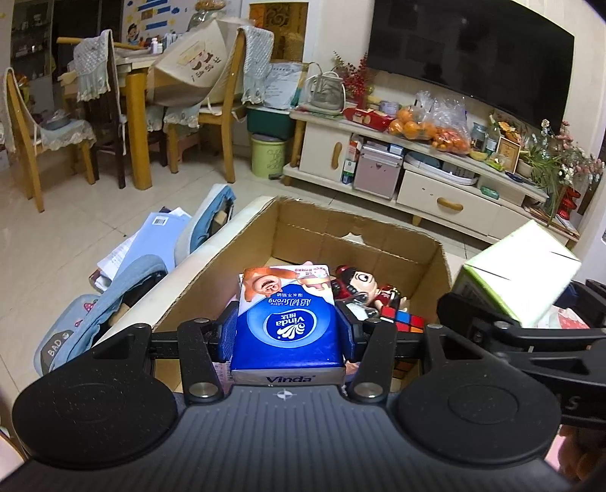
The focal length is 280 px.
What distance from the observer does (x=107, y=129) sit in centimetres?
126.8

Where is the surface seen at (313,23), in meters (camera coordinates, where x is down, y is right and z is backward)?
(-1.261, 0.150, -1.272)

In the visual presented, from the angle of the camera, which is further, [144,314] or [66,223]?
[66,223]

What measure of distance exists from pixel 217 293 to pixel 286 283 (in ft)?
0.411

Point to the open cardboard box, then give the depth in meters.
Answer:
[352, 234], 0.319 meters

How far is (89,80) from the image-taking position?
0.985m

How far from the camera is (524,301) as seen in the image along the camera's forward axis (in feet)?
0.306

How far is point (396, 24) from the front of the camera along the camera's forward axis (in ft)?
3.520

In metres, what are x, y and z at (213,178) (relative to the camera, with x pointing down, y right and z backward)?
(-0.372, -0.440, -1.608)

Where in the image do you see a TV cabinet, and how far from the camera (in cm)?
(435, 178), 119.1 cm

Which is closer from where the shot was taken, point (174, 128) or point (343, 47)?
point (343, 47)

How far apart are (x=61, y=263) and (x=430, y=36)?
2066mm

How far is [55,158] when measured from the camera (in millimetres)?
1789

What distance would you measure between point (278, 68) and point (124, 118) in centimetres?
92.3

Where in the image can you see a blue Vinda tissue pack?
(288, 326)

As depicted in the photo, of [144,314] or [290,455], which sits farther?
[144,314]

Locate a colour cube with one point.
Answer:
(403,319)

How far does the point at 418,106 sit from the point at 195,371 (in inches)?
56.65

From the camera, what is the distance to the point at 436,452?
3.9cm

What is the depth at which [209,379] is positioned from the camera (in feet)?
0.212

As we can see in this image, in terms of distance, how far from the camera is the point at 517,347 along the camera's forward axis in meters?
0.076
